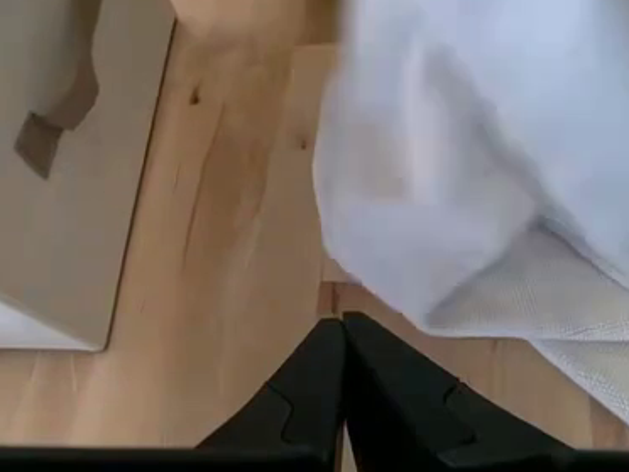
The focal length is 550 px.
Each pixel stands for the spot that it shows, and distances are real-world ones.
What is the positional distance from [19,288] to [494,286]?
0.228 metres

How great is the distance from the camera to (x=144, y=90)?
1.276 ft

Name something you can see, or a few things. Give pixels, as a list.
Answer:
- towel [548,154]

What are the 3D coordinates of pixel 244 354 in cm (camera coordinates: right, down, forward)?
(-3.8, 6.4, 29.6)

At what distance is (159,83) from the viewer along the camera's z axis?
0.416 m

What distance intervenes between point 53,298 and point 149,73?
0.196 meters

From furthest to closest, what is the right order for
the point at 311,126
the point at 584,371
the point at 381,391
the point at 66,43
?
the point at 311,126 > the point at 66,43 > the point at 584,371 > the point at 381,391

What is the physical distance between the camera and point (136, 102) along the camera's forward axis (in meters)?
0.376

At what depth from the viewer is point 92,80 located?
0.319 metres

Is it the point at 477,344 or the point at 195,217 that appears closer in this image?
the point at 477,344

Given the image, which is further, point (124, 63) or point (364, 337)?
point (124, 63)

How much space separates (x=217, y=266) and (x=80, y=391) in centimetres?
10.7

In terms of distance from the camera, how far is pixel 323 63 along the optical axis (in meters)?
0.385

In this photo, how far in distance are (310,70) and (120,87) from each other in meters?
0.129

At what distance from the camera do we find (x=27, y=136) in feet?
0.859

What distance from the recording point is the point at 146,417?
29.3 centimetres

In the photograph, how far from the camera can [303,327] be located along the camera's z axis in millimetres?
295

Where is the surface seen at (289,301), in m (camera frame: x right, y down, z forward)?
(-0.014, 0.037, 0.304)
